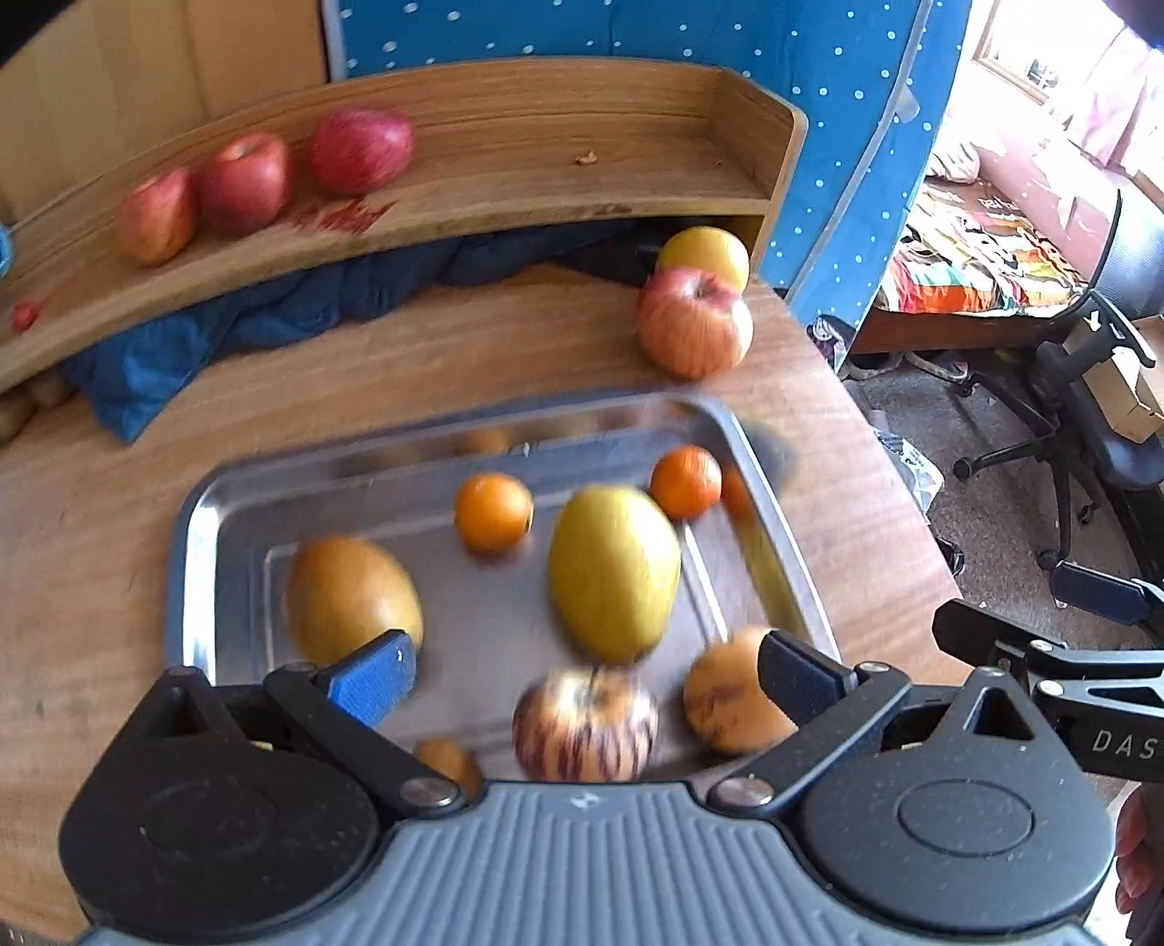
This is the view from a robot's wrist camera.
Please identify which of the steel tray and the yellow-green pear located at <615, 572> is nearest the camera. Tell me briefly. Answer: The yellow-green pear is closest.
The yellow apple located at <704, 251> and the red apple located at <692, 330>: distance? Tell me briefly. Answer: roughly 7.7 centimeters
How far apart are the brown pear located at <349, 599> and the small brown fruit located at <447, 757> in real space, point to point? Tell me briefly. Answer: Best guess: 6.9 centimeters.
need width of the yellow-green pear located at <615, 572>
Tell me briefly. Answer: I'd say 5.2 centimeters.
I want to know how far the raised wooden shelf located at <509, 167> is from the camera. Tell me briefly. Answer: Maybe 30.5 centimeters.
